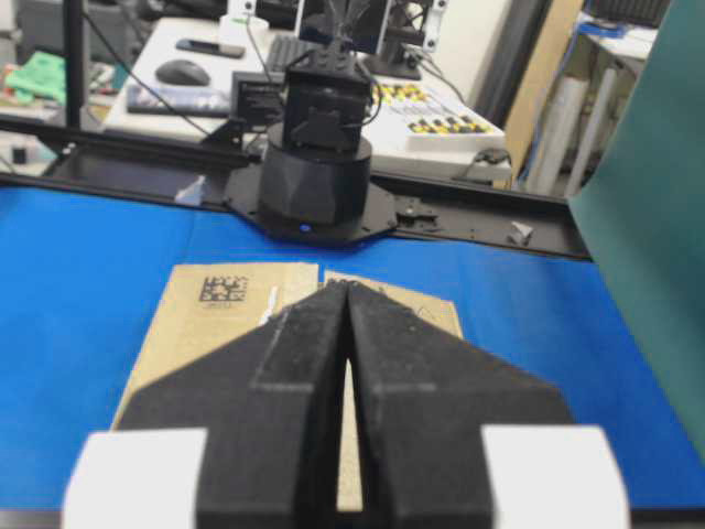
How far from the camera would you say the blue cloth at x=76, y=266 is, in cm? It's roughly 68.8 centimetres from the lens.
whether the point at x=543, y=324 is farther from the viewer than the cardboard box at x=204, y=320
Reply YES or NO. YES
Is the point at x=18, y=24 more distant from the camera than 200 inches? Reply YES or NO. NO
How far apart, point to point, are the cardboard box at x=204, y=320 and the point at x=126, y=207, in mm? About 398 millimetres apart.
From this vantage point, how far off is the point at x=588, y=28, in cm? Somewhere near 268.0 centimetres.
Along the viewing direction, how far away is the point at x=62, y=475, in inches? It's 18.5 inches away.
